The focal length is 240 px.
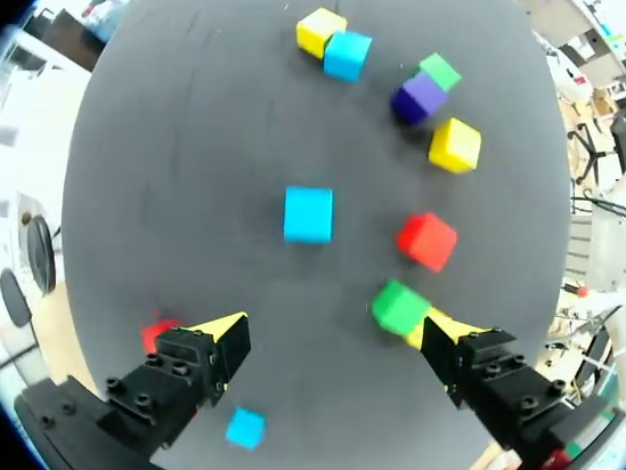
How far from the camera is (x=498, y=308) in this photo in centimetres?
18.9

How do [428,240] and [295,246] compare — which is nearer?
[428,240]

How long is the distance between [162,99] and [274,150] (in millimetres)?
136

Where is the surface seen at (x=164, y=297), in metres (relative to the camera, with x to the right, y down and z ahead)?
(-0.140, 0.058, 0.189)

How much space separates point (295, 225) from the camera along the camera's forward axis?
0.503 feet

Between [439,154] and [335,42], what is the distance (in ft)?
0.40

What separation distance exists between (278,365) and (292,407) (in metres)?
0.06

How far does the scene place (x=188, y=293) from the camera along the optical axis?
18.9cm

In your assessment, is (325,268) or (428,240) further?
(325,268)

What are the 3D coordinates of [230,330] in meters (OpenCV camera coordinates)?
(-0.034, 0.038, 0.088)

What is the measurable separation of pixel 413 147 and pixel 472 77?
0.409 ft

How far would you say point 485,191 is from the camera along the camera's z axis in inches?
7.06

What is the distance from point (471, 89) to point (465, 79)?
0.01 meters

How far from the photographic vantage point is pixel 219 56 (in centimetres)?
17.0

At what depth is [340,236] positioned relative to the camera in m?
0.18

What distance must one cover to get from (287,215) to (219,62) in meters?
0.17

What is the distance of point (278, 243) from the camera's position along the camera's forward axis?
185 millimetres

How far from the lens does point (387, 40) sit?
6.60 inches

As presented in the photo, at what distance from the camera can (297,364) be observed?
19.4 cm

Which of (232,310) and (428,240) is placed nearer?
(428,240)

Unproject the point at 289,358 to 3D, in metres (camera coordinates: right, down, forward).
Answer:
(-0.023, 0.110, 0.194)
